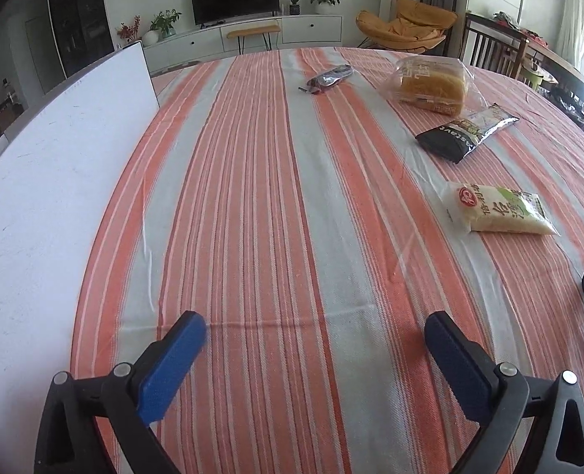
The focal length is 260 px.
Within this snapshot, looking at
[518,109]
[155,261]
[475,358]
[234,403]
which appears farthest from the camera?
[518,109]

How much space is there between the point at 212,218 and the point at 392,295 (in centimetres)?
11.2

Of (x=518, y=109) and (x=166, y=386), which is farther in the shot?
(x=518, y=109)

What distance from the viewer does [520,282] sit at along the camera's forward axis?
0.361 ft

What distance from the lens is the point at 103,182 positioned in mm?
167

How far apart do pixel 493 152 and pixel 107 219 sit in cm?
34.7

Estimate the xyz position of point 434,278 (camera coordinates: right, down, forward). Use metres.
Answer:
(0.074, 0.022, 0.120)

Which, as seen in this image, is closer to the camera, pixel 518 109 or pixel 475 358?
pixel 475 358

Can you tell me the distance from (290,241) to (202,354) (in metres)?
0.075

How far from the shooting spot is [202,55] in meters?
2.055

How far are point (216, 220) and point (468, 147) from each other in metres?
0.204

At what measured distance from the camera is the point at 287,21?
6.139 feet

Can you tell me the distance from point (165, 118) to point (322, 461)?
334mm

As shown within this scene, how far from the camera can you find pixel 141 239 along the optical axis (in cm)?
15.0

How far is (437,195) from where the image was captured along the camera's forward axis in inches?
6.11

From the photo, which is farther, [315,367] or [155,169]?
[155,169]

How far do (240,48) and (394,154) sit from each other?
2.660 meters

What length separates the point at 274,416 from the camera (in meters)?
0.089

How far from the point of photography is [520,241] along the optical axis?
127 mm

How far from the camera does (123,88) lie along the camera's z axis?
7.21 inches

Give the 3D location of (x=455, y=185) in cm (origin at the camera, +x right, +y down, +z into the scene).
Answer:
(10.6, -3.4, 14.3)

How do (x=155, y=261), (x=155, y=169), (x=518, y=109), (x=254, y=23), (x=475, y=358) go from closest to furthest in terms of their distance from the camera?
(x=475, y=358) < (x=155, y=261) < (x=155, y=169) < (x=518, y=109) < (x=254, y=23)

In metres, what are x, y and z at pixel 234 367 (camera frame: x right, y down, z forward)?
(-0.026, 0.057, 0.103)
